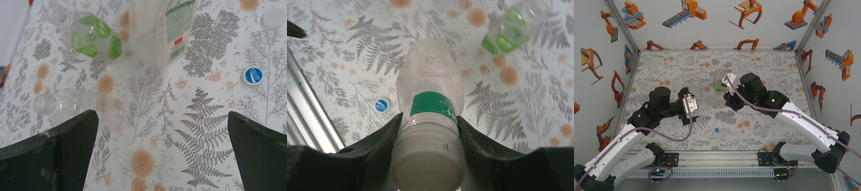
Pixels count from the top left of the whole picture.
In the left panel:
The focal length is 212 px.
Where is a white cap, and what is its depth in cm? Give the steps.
Position in the image: (272, 18)
Edges: (273, 8), (273, 29)
Size in pixels = 29 − 8 = 21 px
True size ≈ 3.5 cm
Depth = focal length × true size / size in pixels = 212 × 3.5 / 21 = 35.3 cm
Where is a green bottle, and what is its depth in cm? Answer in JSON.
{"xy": [91, 38], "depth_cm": 34.2}
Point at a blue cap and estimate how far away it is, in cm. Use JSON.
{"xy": [253, 75], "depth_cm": 31.8}
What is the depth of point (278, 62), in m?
0.322
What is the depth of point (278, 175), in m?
0.082
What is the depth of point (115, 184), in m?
0.381
